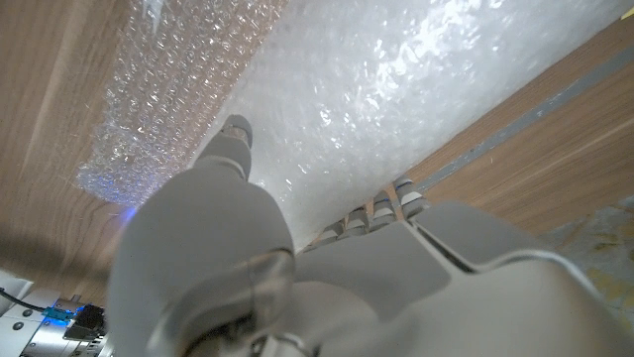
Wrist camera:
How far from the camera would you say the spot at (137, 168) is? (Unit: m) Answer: 0.251 m from the camera.
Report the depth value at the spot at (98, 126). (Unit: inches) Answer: It's roughly 8.6 in from the lens.
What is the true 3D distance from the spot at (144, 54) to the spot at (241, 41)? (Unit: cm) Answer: approx 8.1 cm
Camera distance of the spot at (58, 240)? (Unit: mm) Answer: About 317 mm from the camera.
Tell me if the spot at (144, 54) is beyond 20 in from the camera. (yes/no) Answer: No
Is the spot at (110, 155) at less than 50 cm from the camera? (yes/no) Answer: Yes
